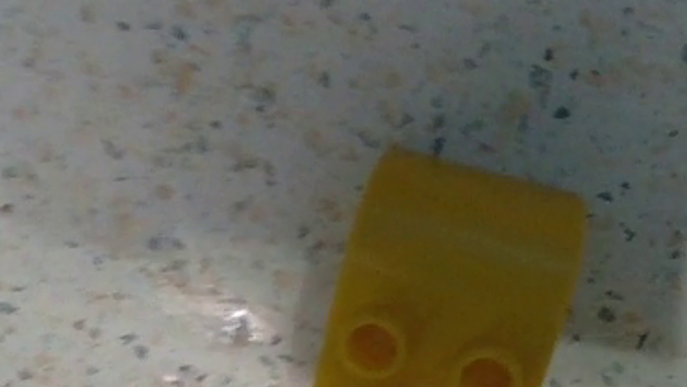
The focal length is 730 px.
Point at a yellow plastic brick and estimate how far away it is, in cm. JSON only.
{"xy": [439, 350], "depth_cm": 10.2}
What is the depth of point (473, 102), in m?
0.111
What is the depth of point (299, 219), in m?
0.123
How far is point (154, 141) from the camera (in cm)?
12.5
